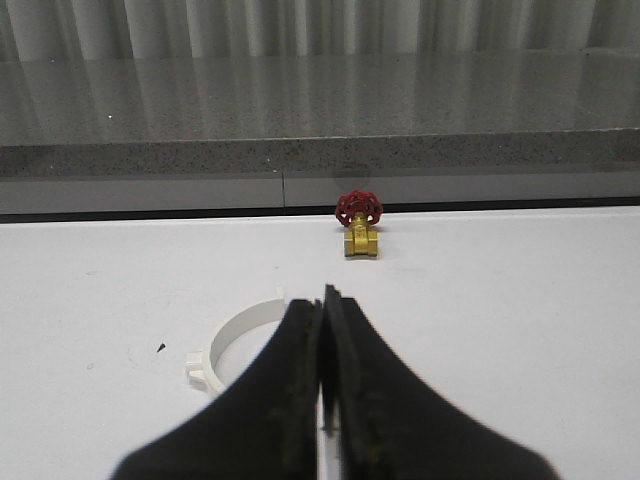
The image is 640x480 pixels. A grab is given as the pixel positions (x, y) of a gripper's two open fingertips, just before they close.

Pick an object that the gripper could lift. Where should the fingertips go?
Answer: [[206, 333], [241, 341]]

